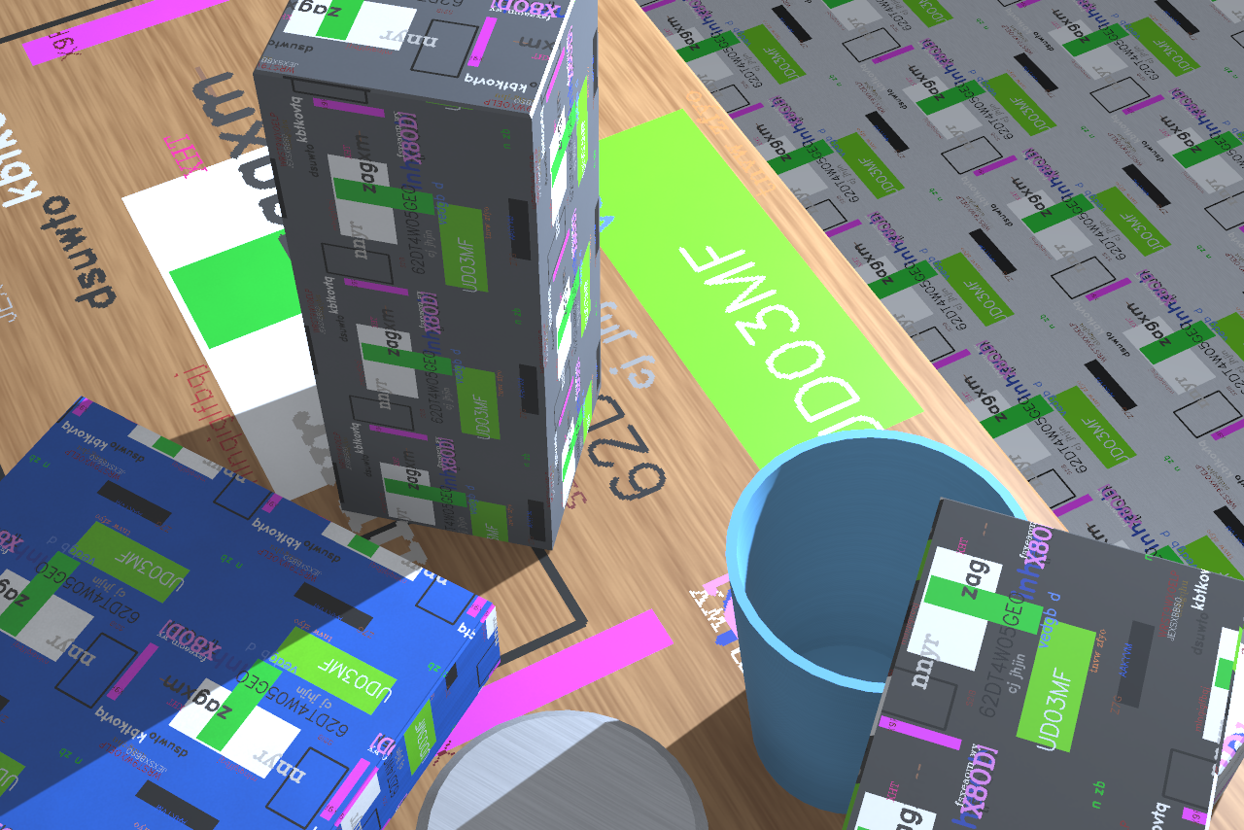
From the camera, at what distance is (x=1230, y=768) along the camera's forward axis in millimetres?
538

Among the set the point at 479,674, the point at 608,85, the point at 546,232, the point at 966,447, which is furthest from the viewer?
the point at 608,85

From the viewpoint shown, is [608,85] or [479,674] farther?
[608,85]

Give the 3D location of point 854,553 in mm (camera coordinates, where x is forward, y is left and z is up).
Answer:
(579, -71, -43)

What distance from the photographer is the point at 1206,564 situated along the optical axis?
5.469ft

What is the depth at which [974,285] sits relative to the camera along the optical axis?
1.863 metres

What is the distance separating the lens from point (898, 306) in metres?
1.846

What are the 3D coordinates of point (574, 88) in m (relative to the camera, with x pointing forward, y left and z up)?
(0.527, 0.013, 0.091)

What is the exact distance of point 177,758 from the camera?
0.551 meters

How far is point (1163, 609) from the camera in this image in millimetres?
374

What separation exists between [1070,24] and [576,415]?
1.606 meters

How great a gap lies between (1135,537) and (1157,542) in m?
0.020

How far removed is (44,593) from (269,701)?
83 mm

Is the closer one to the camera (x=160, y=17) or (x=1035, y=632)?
(x=1035, y=632)

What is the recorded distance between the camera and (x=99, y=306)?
0.702 meters

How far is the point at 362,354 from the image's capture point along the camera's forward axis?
0.572 metres

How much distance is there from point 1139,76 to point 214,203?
1522mm
